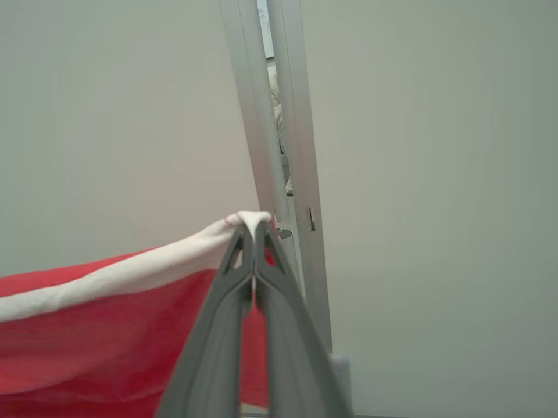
Tell me how far it is between pixel (43, 51) and pixel (179, 114).
A. 38.2 cm
B. 19.3 cm
B. 19.3 cm
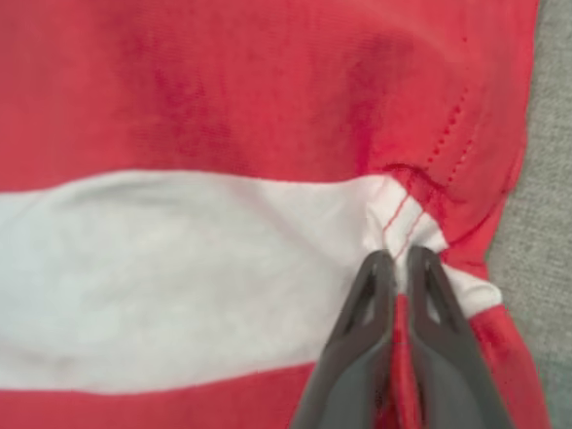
Tell me how far it is between the stitched hem seen at (461, 127) and pixel (458, 60). [cm]
1.6 cm
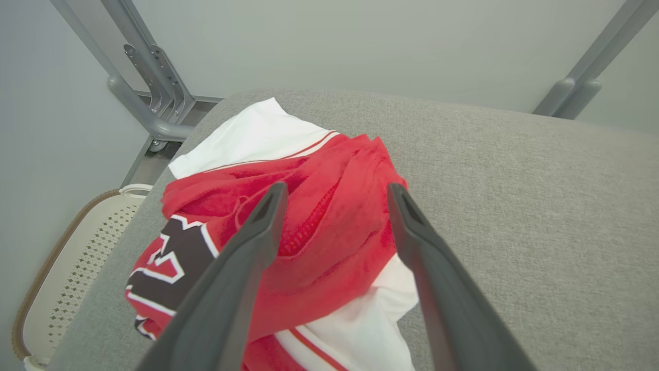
Tell me how far it is between pixel (389, 15) and the cream perforated basket seen at (71, 257).
A. 70.1 cm
B. 117.1 cm
A. 70.1 cm
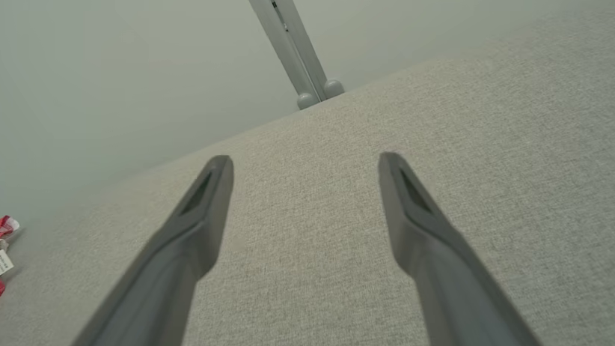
Tell me how far it is between pixel (310, 318) and pixel (210, 231).
A. 9.6 cm
B. 16.4 cm
C. 5.6 cm
D. 3.3 cm
B. 16.4 cm
